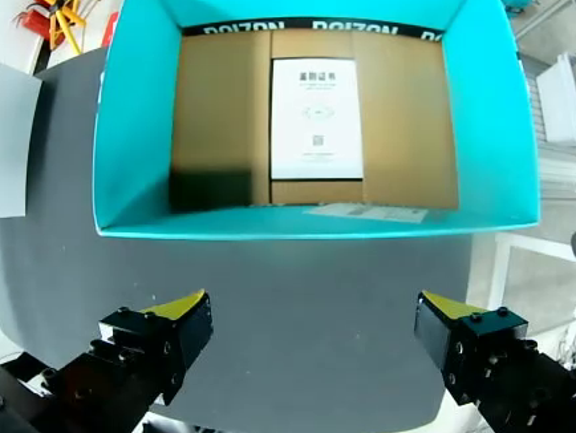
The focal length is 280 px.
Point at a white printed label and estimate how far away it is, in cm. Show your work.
Location: (315, 118)
Edge pixels: (271, 119), (360, 119)
Size in pixels = 360 - 271 = 89 px
Real size ≈ 11.3 cm
Depth = focal length · real size / size in pixels = 280 · 11.3 / 89 = 35.6 cm
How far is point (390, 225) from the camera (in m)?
0.218
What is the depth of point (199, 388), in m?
0.349
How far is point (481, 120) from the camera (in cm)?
27.7
